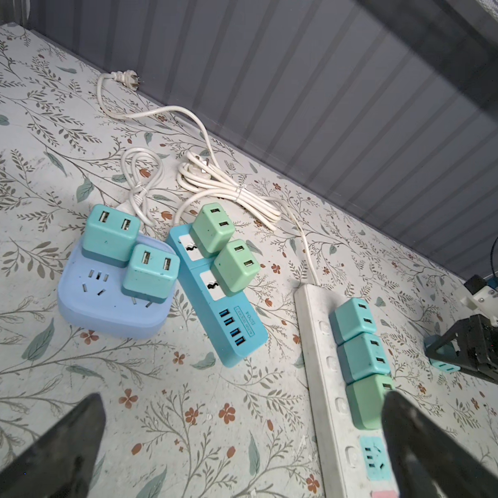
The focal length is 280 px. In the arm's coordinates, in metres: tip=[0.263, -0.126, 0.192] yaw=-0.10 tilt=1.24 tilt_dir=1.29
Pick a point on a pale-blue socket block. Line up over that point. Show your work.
Pale-blue socket block: pixel (111, 302)
Spot straight below the gripper: (129, 473)
Error right in the picture ≈ -0.050 m
Error up in the picture ≈ 0.109 m
Picture right, in the arm's axes = (cos(yaw), sin(yaw)) = (cos(-0.10), sin(-0.10)) = (0.995, -0.100)
Picture up, in the arm's axes = (-sin(yaw), cos(yaw)) = (0.100, 0.995)
Move = error right × picture right + error up × picture up = -0.050 × (0.995, -0.100) + 0.109 × (0.100, 0.995) = (-0.039, 0.113) m
Target = tip + move = (0.263, -0.126) + (-0.039, 0.113) = (0.224, -0.013) m
Length of the move = √((-0.039)² + 0.113²) = 0.120 m
Lined up before moving (within 0.02 m)? 0.120 ≥ 0.02, so no
